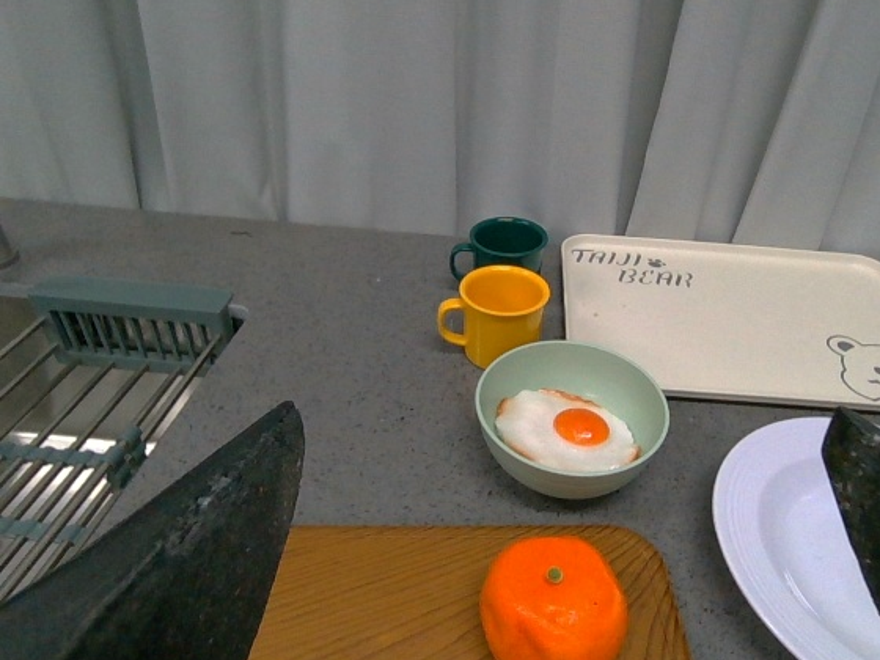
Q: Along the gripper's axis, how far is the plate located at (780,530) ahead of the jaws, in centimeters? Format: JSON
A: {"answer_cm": 20.2}
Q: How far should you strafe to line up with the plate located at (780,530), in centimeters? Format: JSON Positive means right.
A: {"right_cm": 17.3}
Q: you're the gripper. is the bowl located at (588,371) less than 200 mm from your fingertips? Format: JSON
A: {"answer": false}
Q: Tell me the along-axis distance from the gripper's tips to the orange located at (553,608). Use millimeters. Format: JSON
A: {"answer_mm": 106}
